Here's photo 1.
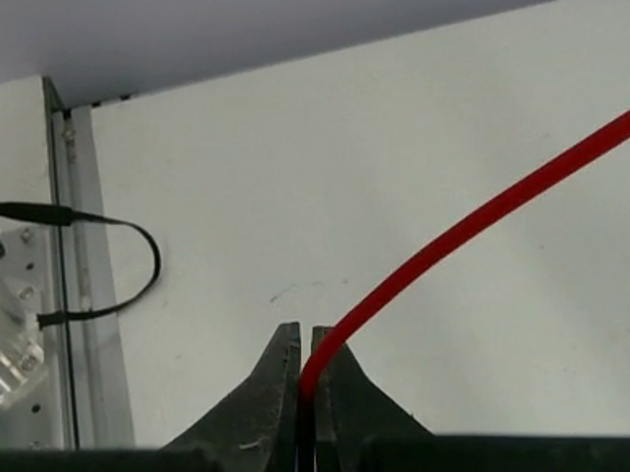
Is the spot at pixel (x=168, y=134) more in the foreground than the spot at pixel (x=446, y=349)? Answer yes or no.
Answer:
no
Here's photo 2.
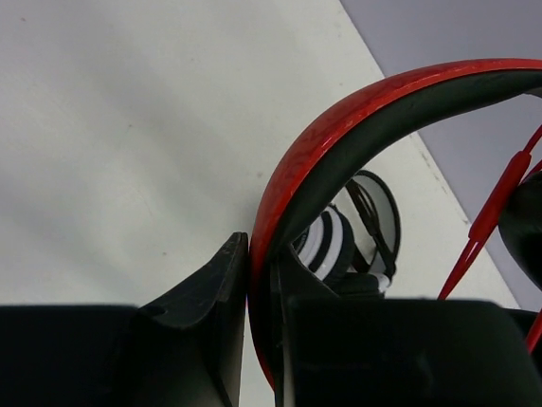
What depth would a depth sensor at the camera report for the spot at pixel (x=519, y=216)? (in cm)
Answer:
14.2
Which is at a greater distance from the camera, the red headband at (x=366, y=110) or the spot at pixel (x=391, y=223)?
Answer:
spot at pixel (x=391, y=223)
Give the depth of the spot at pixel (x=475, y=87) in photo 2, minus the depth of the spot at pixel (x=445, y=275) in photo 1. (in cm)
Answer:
-37.3
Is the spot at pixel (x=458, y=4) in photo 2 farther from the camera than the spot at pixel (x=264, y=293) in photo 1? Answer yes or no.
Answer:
no
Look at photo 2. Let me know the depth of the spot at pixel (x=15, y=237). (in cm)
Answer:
29.5
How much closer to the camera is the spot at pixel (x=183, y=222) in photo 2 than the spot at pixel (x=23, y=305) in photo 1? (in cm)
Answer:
7.7
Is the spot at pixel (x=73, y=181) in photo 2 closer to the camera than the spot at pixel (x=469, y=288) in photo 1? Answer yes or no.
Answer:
yes
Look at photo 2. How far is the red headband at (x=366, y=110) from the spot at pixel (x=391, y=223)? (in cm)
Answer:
40.4
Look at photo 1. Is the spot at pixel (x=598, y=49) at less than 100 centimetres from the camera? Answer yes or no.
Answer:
yes
